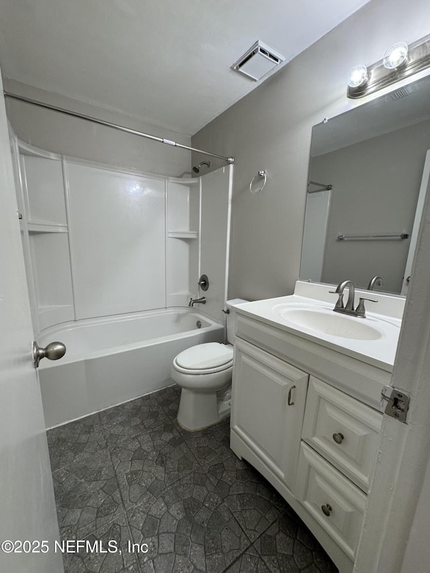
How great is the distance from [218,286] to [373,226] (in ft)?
4.52

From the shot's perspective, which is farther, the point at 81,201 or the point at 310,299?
the point at 81,201

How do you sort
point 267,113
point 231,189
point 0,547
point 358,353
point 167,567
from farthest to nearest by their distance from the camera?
1. point 231,189
2. point 267,113
3. point 167,567
4. point 358,353
5. point 0,547

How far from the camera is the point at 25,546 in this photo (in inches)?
15.8

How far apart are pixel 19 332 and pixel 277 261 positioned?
57.9 inches

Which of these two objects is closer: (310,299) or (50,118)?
(310,299)

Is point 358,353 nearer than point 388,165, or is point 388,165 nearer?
point 358,353

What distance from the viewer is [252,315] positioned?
42.4 inches

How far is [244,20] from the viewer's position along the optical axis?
1195mm

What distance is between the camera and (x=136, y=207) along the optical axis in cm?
233

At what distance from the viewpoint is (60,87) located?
175 cm

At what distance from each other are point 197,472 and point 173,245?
80.0 inches

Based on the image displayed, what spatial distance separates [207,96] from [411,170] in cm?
155

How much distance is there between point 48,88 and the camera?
1.76 metres

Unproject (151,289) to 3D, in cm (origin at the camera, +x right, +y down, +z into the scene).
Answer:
(-70, 4, 255)

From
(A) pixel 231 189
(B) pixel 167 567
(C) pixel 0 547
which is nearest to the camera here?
(C) pixel 0 547

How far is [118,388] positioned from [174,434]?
56 cm

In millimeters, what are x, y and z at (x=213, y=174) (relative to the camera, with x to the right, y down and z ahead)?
(-16, -1062, 2188)

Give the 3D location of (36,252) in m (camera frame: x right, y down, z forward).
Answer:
(-1.47, -0.28, 1.91)

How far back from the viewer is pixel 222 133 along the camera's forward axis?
206 centimetres

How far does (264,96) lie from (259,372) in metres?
1.84

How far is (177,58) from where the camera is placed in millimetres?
1451

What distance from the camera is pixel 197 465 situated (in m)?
1.27
